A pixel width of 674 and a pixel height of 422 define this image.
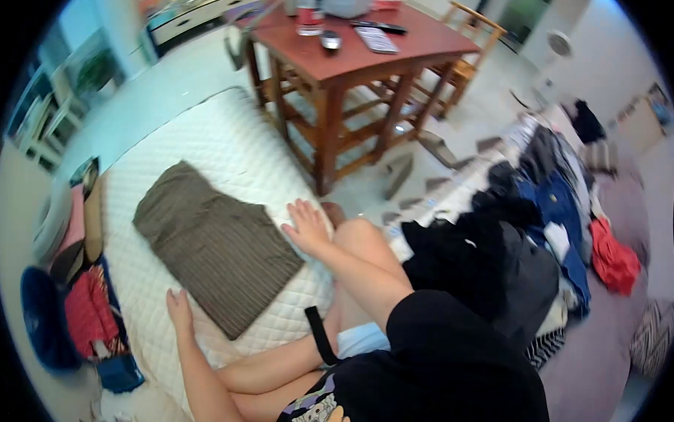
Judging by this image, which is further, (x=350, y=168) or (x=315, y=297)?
(x=350, y=168)

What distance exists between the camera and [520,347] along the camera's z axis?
1.165 feet

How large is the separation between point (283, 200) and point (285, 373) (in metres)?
0.421

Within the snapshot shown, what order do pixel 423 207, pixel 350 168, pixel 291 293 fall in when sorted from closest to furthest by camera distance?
pixel 291 293 → pixel 423 207 → pixel 350 168

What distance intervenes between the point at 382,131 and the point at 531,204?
2.101ft

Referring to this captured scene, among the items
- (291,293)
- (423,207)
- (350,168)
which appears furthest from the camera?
(350,168)

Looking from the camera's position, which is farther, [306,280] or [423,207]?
[423,207]

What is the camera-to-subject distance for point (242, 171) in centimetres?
57.8

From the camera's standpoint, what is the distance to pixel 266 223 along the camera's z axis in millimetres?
526

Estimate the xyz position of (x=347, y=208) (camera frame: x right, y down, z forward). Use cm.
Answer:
(4.8, -1.4, 106.3)

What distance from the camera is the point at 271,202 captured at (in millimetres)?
566

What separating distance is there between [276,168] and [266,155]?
0.053 meters

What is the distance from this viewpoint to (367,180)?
41.61 inches

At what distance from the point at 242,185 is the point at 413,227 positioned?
463 millimetres

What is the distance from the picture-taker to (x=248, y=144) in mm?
616

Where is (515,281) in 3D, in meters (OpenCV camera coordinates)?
(0.426, 0.162, 0.407)

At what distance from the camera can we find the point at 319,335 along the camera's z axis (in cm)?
48.8

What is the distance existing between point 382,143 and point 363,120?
1.071 ft

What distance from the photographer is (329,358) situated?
18.02 inches

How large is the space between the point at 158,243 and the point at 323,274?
44.2 cm

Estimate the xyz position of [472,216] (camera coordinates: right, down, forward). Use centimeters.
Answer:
(37.7, 1.2, 55.8)

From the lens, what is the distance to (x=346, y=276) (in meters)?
0.446

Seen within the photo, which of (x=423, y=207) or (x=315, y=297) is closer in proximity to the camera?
(x=315, y=297)
